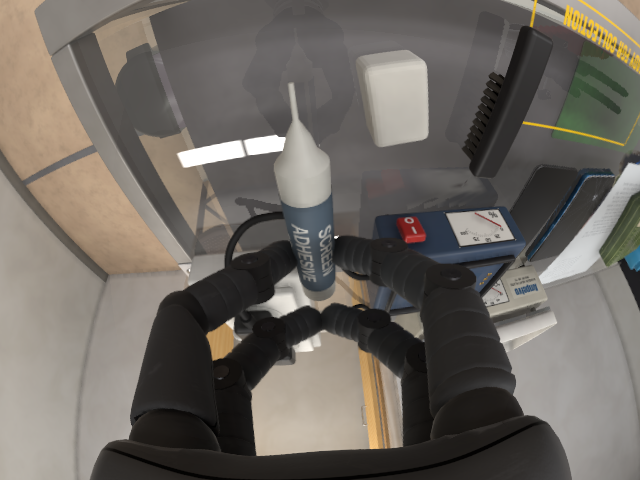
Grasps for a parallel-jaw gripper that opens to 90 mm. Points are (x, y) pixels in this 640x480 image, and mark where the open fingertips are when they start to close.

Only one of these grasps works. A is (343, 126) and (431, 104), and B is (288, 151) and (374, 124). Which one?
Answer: A

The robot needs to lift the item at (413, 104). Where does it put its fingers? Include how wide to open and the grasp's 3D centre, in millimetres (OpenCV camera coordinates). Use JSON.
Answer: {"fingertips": [[334, 116], [435, 67]], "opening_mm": 66, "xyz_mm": [36, -83, 131]}

